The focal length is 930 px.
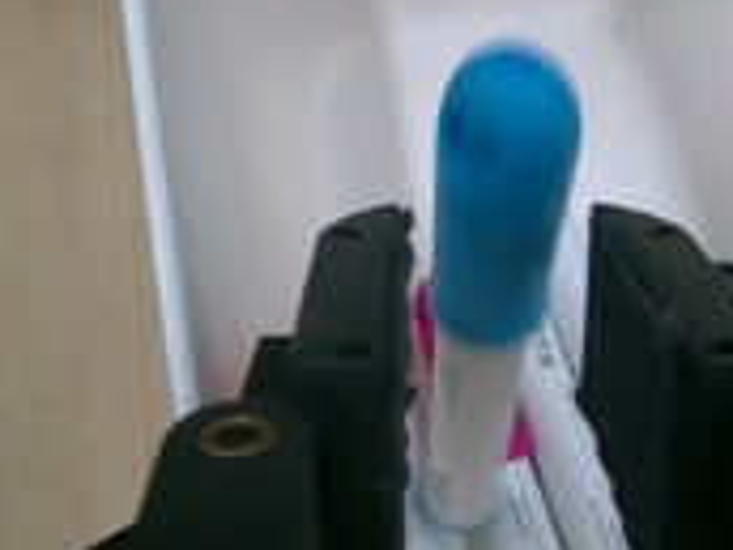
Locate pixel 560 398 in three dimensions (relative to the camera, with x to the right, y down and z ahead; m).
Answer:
(0.044, 0.028, 0.211)

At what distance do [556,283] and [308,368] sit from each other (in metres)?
0.158

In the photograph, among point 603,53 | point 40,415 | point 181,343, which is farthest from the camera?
point 603,53

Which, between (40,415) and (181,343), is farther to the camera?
(40,415)

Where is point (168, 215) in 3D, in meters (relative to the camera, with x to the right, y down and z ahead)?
(-0.019, -0.006, 0.088)

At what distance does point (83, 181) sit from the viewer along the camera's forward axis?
24.7 cm

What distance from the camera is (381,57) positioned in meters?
0.247

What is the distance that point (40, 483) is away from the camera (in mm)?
226

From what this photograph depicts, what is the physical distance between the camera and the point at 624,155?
24.5 cm

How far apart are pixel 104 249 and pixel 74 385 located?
35 millimetres

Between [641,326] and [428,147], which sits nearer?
[641,326]

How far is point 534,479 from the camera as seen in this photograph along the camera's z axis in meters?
0.207

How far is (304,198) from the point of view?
233mm

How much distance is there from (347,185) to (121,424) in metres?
0.081

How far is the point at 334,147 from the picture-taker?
0.786ft

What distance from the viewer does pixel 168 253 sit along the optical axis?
87 mm

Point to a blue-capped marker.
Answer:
(492, 266)

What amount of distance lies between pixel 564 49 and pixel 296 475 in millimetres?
209
